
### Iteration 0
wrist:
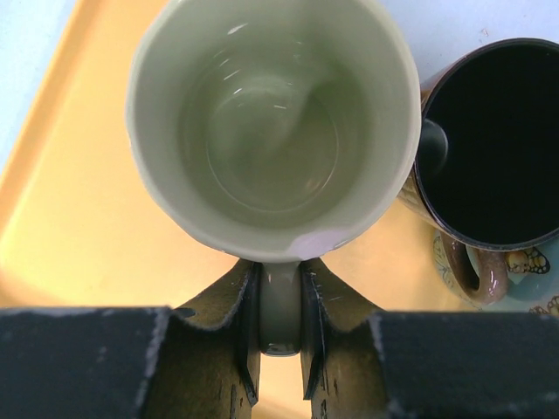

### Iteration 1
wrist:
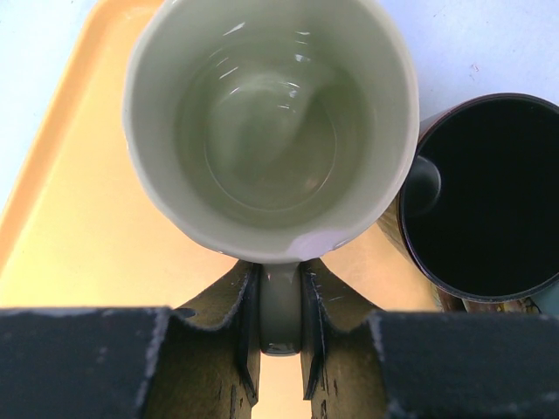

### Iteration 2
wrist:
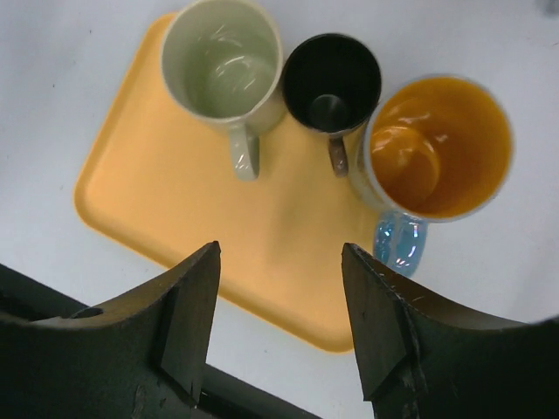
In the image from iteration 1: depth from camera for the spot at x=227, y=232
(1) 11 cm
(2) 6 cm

(1) 11 cm

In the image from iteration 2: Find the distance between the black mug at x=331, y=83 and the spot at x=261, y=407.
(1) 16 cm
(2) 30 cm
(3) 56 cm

(2) 30 cm

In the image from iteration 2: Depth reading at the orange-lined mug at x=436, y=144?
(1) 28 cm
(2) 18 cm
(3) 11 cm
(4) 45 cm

(1) 28 cm

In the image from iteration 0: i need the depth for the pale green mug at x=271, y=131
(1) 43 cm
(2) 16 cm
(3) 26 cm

(2) 16 cm

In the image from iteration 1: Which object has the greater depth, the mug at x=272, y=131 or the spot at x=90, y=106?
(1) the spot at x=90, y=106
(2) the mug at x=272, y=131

(1) the spot at x=90, y=106

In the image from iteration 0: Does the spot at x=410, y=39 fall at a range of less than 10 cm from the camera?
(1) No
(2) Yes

(1) No

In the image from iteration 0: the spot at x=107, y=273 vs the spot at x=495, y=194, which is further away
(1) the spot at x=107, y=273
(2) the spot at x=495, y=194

(1) the spot at x=107, y=273

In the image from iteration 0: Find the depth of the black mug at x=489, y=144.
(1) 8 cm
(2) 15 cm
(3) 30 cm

(2) 15 cm

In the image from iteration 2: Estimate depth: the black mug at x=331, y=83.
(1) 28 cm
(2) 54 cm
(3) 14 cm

(1) 28 cm

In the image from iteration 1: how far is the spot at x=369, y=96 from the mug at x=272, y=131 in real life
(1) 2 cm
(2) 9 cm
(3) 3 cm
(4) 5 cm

(4) 5 cm

